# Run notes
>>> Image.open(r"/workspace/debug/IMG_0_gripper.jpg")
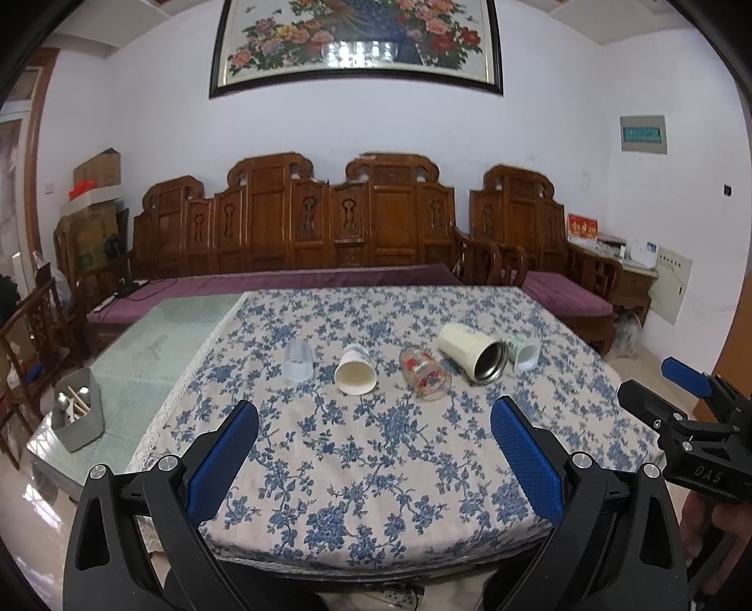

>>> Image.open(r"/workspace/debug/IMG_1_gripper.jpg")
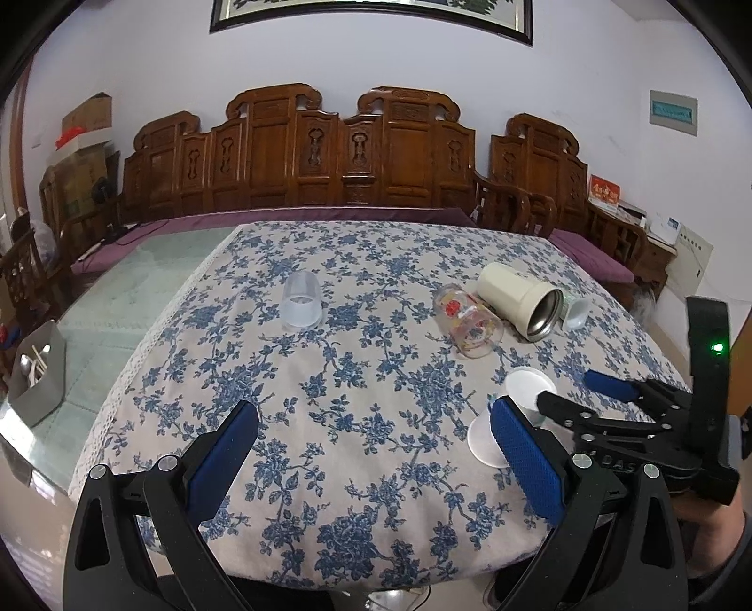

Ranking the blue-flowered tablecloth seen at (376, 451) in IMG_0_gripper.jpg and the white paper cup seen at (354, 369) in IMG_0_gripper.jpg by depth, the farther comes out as the white paper cup.
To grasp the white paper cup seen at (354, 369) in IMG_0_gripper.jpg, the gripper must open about 2.9 inches.
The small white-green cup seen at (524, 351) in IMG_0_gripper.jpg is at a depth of 21.2 inches.
